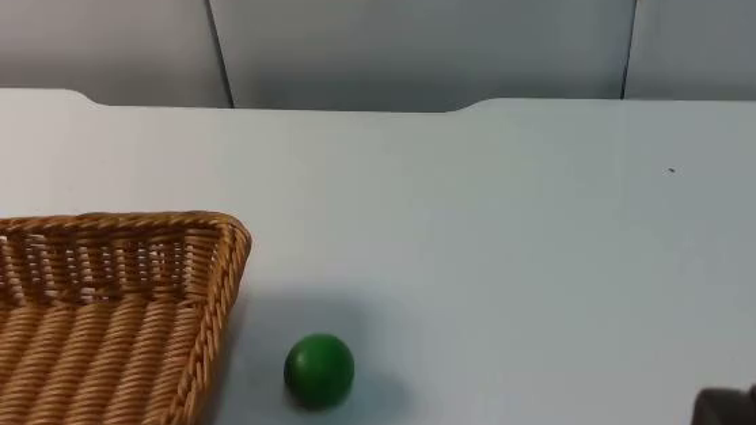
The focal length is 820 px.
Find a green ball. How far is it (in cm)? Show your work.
Pixel: (318, 367)
Edge pixels: (318, 334), (318, 409)
Apparent size = 409 - 334 = 75 px
Real size ≈ 4.5 cm
Depth = focal length × real size / apparent size = 820 × 4.5 / 75 = 49.2 cm
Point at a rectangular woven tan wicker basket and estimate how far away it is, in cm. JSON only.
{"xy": [116, 300], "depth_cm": 57.8}
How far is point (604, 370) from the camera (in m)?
0.53
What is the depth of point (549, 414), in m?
0.50
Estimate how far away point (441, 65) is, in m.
0.83
